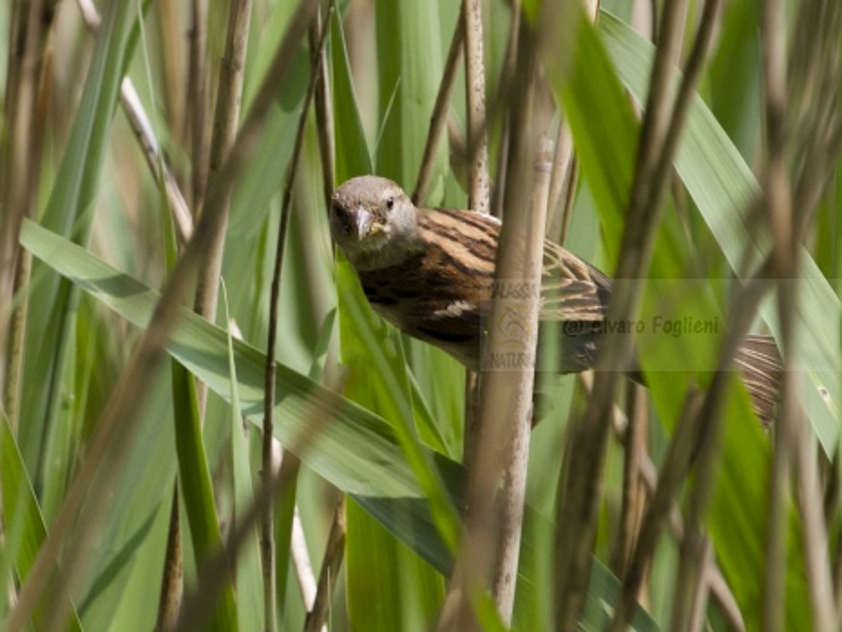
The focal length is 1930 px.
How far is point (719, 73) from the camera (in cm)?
46.8
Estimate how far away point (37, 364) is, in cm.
46.6
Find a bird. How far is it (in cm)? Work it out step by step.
Pixel: (459, 285)
Endpoints: (332, 227), (777, 390)
Size in the image = √((777 − 332)² + (390 − 227)²) = 474 px
Physical size ≈ 13.5 cm
Distance = focal length × physical size / size in the image = 1930 × 13.5 / 474 = 55.0 cm
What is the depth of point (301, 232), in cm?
53.6
